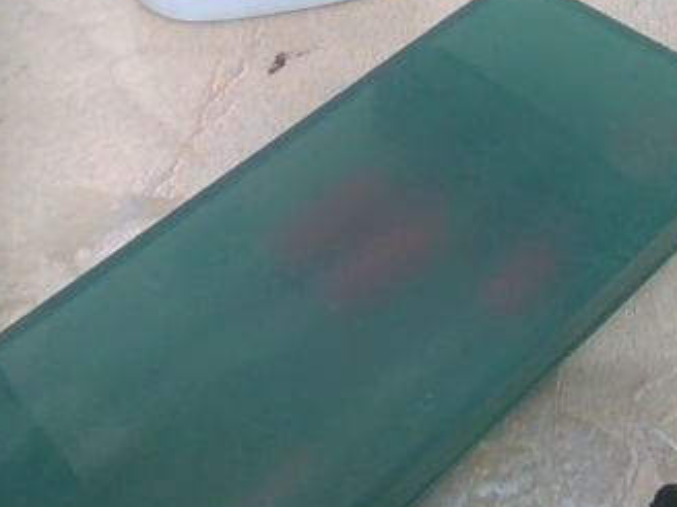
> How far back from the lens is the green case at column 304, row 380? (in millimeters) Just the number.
139
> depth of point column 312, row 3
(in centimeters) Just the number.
22.6
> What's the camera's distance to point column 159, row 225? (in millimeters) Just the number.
157
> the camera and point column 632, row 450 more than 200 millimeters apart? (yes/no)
no
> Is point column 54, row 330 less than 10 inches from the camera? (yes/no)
yes
